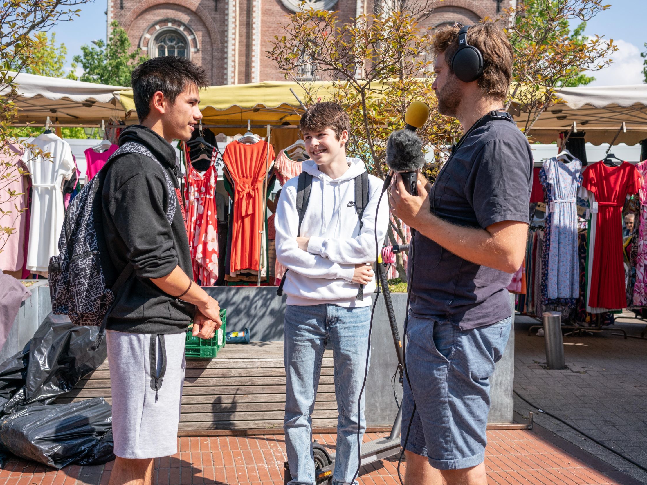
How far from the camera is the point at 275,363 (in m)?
4.50

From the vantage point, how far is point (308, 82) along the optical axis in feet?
21.0

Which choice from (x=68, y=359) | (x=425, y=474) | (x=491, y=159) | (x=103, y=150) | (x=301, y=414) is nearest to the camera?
(x=491, y=159)

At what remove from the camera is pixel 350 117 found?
4953mm

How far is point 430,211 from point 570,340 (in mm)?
7608

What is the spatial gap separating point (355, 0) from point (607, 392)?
93.2 ft

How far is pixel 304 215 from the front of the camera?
11.0ft

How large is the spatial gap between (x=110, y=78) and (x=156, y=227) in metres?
24.8

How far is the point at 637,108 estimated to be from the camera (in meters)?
8.02

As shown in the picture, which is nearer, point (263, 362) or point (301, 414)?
point (301, 414)

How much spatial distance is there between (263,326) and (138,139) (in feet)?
11.5

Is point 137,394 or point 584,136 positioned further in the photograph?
point 584,136

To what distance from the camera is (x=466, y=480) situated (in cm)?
202

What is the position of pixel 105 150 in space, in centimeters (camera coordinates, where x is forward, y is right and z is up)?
(760, -277, 117)

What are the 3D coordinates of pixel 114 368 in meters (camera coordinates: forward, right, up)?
(2.32, -0.81, -0.49)

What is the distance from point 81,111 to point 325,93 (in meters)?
4.52

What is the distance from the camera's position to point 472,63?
2.01 meters

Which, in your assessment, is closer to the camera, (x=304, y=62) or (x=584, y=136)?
(x=304, y=62)

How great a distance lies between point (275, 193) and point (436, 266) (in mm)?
5071

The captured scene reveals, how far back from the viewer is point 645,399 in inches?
229

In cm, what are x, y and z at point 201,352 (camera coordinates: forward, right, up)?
(438, -90, -81)

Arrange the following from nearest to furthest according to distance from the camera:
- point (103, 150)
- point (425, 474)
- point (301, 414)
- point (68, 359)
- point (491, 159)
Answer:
1. point (491, 159)
2. point (425, 474)
3. point (301, 414)
4. point (68, 359)
5. point (103, 150)

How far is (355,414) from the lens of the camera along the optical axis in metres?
3.17
